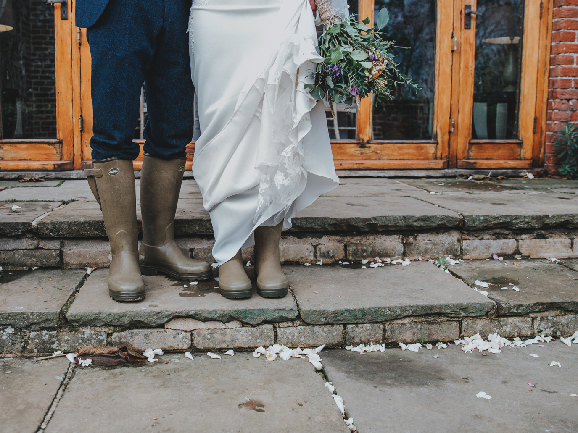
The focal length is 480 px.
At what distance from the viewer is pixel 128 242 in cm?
177

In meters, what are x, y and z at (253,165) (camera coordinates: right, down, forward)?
(-0.13, -0.19, 1.76)

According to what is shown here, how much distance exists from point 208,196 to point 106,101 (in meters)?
0.50

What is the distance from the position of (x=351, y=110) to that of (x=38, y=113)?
230 centimetres

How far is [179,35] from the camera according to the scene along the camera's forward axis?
1.75m

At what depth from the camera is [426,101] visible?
3.88m

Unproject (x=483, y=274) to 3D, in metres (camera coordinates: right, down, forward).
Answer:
(0.84, 0.25, 2.22)

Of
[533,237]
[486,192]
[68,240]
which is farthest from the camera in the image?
[486,192]

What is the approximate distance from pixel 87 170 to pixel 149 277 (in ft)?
1.69

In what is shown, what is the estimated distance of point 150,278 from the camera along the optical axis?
1.97 meters

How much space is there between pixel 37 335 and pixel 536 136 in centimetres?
380

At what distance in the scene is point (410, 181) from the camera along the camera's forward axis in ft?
12.0

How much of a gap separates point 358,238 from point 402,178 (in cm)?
162

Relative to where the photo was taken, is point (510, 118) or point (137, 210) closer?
point (137, 210)

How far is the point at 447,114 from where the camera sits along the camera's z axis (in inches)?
151

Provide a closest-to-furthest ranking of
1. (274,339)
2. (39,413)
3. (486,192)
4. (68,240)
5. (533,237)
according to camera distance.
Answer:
(39,413), (274,339), (68,240), (533,237), (486,192)

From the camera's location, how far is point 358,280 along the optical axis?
6.71 feet

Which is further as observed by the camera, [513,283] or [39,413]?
[513,283]

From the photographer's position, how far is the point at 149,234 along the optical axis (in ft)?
6.41

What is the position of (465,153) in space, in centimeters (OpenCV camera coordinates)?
(136, -49, 390)

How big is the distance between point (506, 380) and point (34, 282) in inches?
68.2

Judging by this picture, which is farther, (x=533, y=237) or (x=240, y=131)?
(x=533, y=237)

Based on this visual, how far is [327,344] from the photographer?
1754mm
